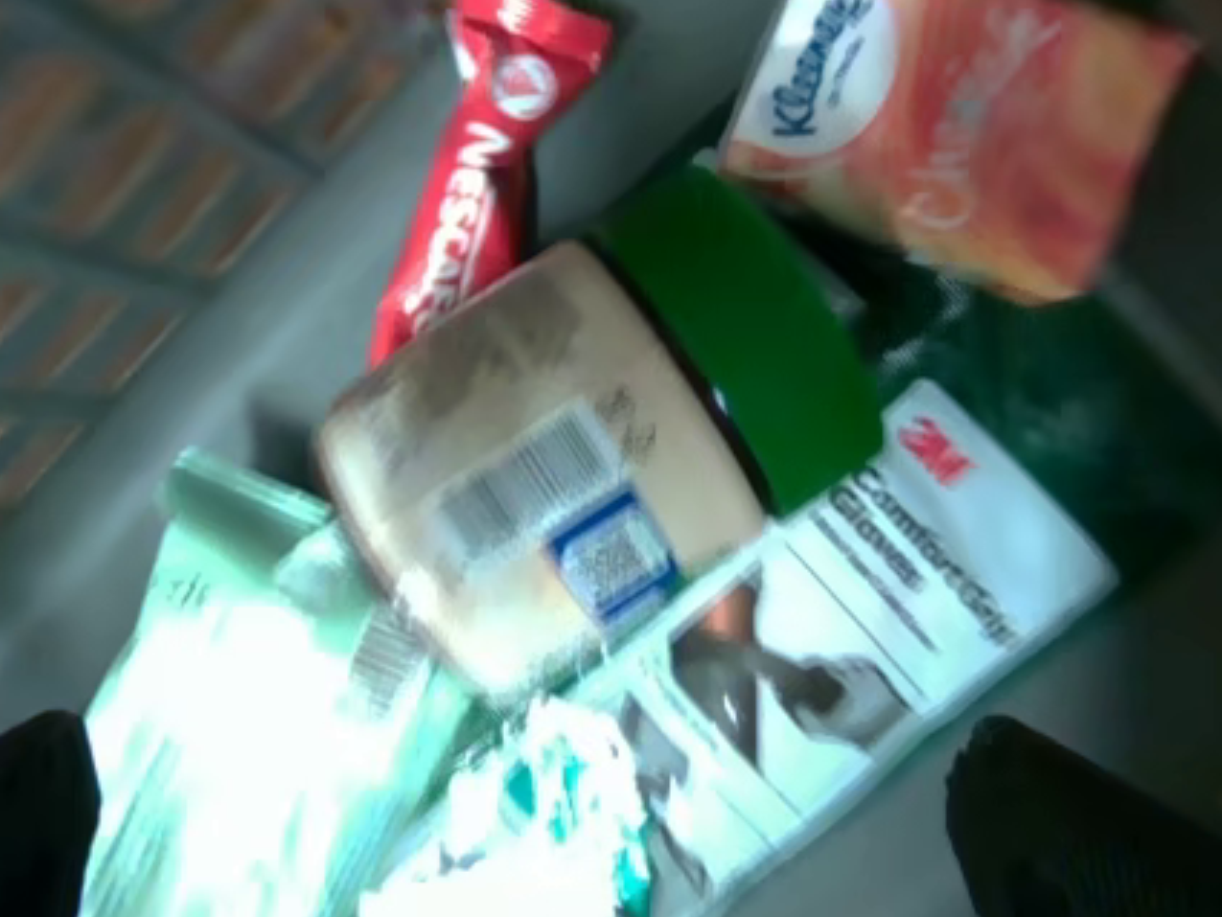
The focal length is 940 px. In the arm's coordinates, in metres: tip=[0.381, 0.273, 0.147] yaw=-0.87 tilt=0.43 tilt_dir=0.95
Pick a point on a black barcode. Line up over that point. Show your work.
Black barcode: pixel (530, 490)
Where the gripper would land: (548, 631)
Error right in the picture ≈ -0.003 m
Error up in the picture ≈ 0.023 m
Picture right, in the arm's axes = (cos(yaw), sin(yaw)) = (cos(-0.87), sin(-0.87)) = (0.645, -0.764)
Picture up, in the arm's axes = (-sin(yaw), cos(yaw)) = (0.764, 0.645)
Move = error right × picture right + error up × picture up = -0.003 × (0.645, -0.764) + 0.023 × (0.764, 0.645) = (0.016, 0.017) m
New position = tip + move = (0.381, 0.273) + (0.016, 0.017) = (0.397, 0.290) m
Distance to move = √(0.016² + 0.017²) = 0.023 m
Lined up before the move (within 0.02 m)? 0.023 ≥ 0.02, so no
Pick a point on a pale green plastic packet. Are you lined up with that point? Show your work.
Pale green plastic packet: pixel (274, 711)
Where the gripper would land: (548, 631)
Error right in the picture ≈ -0.060 m
Error up in the picture ≈ -0.028 m
Picture right, in the arm's axes = (cos(yaw), sin(yaw)) = (cos(-0.87), sin(-0.87)) = (0.645, -0.764)
Picture up, in the arm's axes = (-sin(yaw), cos(yaw)) = (0.764, 0.645)
Move = error right × picture right + error up × picture up = -0.060 × (0.645, -0.764) + (-0.028) × (0.764, 0.645) = (-0.060, 0.028) m
New position = tip + move = (0.381, 0.273) + (-0.060, 0.028) = (0.321, 0.301) m
Distance to move = √((-0.060)² + 0.028²) = 0.066 m
Lined up (within 0.02 m)? 0.066 ≥ 0.02, so no
